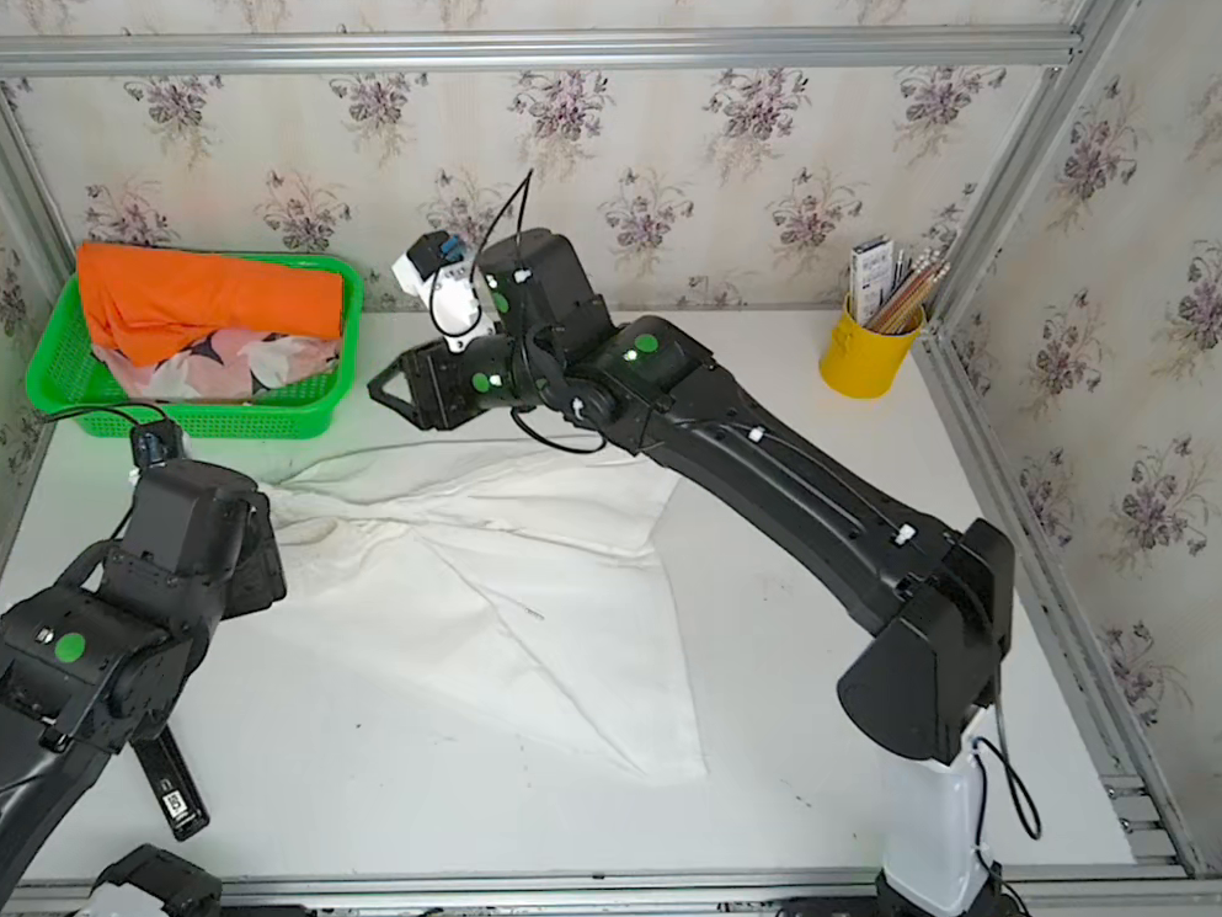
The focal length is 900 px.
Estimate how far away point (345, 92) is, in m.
1.044
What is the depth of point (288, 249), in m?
1.196
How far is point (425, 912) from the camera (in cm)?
77.7
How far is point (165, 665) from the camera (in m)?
0.485
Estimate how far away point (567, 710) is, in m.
0.866
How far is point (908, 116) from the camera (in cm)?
107.1
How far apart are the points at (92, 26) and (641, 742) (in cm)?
93.4
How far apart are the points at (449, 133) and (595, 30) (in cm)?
20.6
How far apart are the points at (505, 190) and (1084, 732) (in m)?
0.854
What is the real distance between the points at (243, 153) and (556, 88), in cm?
38.6
